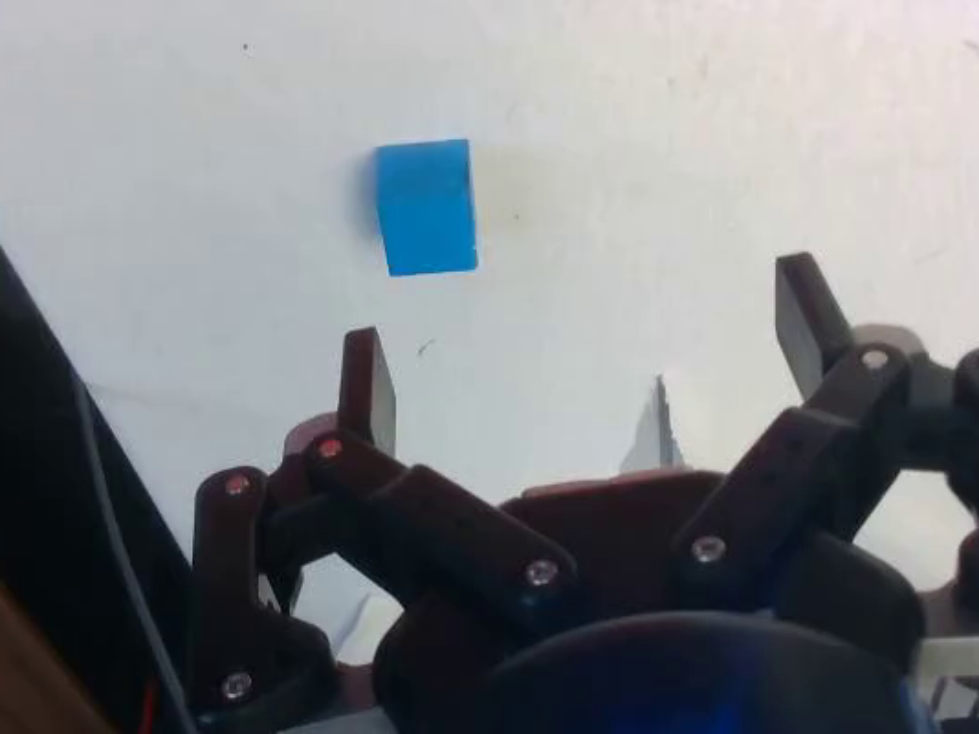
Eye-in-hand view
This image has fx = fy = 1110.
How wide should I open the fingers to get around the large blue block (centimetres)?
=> 5.2 centimeters.
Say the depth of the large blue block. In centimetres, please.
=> 57.1 centimeters.
